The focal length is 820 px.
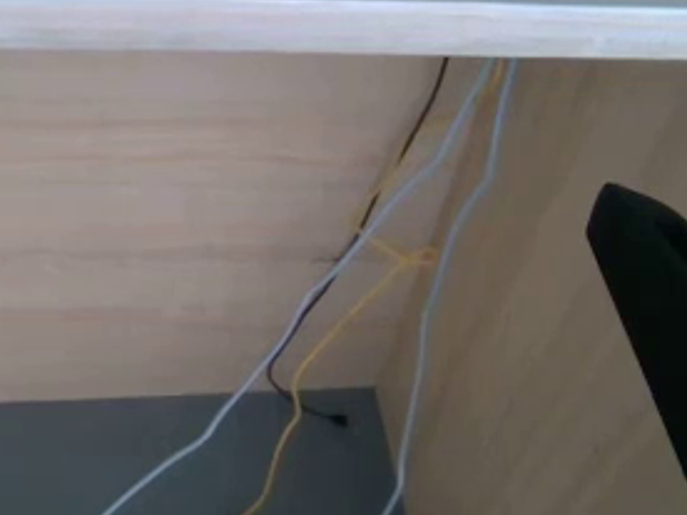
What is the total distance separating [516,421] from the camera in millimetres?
872

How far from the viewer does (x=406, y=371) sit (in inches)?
45.03

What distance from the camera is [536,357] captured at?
83.0 cm

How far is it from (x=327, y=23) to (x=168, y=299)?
0.869 m

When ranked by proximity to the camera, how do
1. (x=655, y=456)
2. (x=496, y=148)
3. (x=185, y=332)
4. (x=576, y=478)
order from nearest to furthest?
1. (x=655, y=456)
2. (x=576, y=478)
3. (x=496, y=148)
4. (x=185, y=332)

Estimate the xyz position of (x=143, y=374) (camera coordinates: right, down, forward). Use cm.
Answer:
(-28.7, 16.9, 116.1)

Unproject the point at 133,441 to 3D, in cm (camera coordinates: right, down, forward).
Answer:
(-30.0, 26.4, 115.5)

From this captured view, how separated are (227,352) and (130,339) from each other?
139 millimetres

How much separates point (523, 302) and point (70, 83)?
19.54 inches

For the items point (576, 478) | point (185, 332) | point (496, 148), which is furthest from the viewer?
point (185, 332)

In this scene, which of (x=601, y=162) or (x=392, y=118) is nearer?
(x=601, y=162)

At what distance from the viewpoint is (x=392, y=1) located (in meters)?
0.225

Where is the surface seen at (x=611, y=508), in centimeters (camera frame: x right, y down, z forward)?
(21.7, 20.8, 72.9)

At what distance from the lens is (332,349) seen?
3.891 feet

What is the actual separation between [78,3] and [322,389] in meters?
1.095

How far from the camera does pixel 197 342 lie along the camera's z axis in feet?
3.699

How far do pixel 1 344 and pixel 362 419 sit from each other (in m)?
0.530

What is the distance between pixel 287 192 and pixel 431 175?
163mm

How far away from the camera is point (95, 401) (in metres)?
1.184

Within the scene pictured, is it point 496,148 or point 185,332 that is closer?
point 496,148

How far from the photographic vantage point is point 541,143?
2.641 feet

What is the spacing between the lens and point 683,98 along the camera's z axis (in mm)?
632
